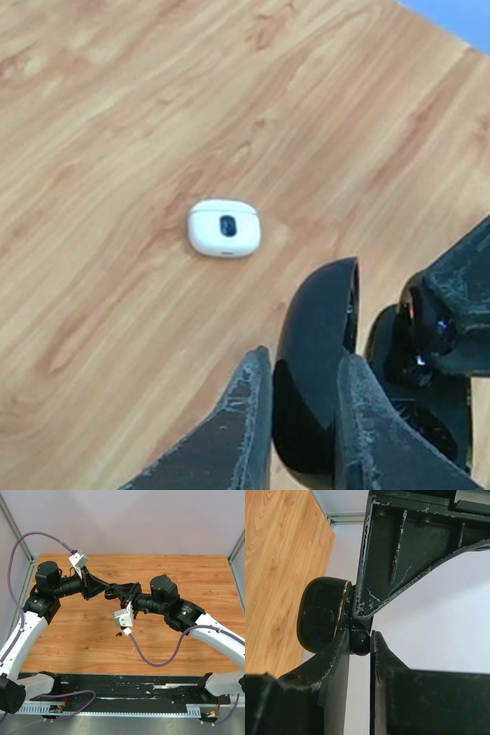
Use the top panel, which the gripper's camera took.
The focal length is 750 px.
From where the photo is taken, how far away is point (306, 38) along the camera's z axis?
0.73m

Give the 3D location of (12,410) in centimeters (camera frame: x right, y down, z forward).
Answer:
(-14.2, 10.2, 46.7)

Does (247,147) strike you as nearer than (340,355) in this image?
No

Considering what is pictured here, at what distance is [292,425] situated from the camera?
133mm

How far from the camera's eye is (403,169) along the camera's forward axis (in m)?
0.66

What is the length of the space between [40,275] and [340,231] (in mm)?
233

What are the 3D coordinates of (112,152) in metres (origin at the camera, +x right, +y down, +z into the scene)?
(-0.102, -0.072, 0.600)

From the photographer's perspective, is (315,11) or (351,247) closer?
(351,247)

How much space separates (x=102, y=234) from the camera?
554 millimetres

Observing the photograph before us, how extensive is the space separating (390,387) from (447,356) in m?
0.01

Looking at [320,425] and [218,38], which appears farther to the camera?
[218,38]

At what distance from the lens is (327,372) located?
137mm

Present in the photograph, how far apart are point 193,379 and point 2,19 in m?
0.36

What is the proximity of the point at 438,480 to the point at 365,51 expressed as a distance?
70.2cm

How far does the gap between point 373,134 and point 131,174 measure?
226 millimetres

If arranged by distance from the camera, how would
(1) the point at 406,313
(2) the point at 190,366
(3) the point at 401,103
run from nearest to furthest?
(1) the point at 406,313, (2) the point at 190,366, (3) the point at 401,103

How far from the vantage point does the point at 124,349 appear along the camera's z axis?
505 millimetres

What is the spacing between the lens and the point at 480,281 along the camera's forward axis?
0.14m

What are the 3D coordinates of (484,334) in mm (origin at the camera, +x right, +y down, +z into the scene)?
(49, 18, 147)

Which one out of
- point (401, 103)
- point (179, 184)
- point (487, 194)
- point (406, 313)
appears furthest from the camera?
point (401, 103)

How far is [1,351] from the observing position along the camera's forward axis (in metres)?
0.49

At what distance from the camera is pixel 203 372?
0.51 m

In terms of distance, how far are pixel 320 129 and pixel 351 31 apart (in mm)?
149
